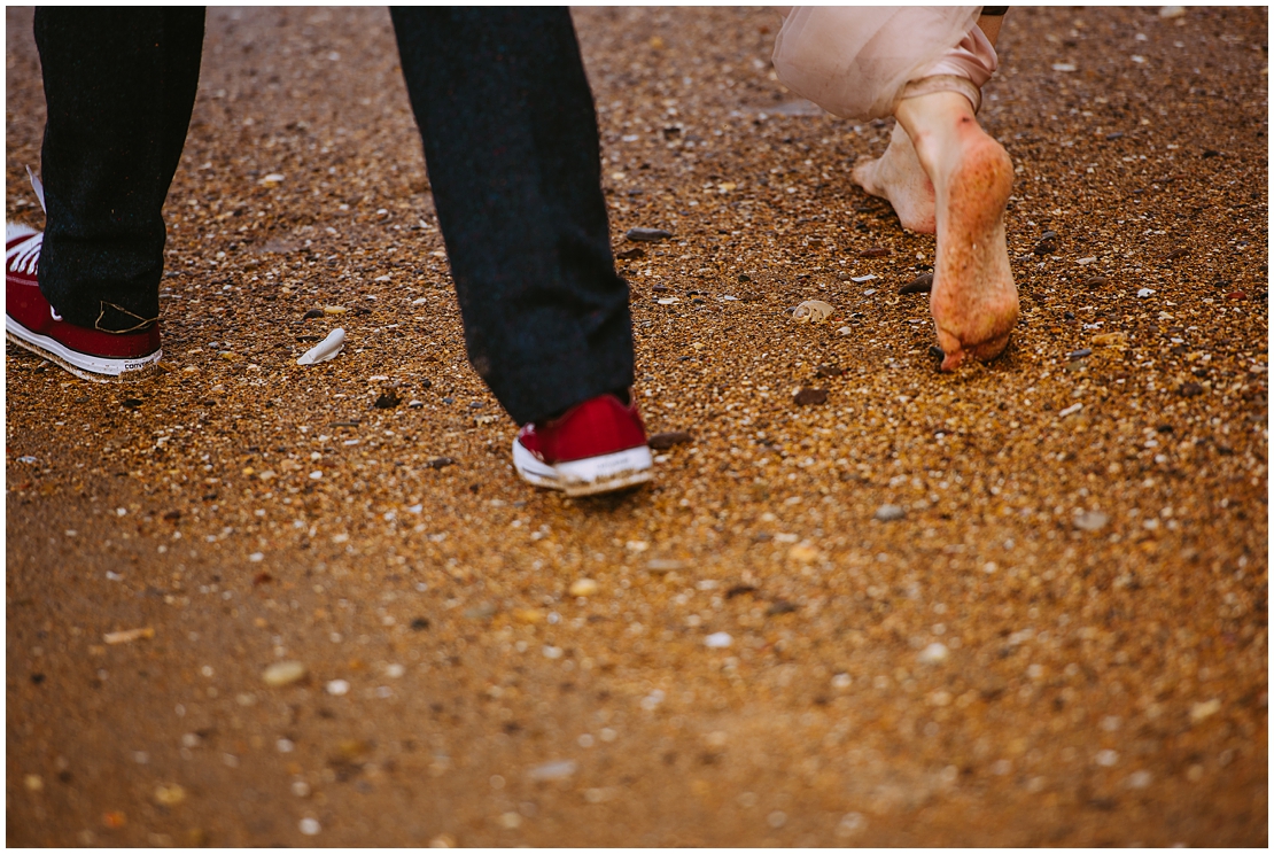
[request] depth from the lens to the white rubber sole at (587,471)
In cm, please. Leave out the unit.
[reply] 124
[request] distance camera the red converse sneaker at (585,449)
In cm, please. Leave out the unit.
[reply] 123
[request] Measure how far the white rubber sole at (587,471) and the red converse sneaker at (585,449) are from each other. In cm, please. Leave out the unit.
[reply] 2
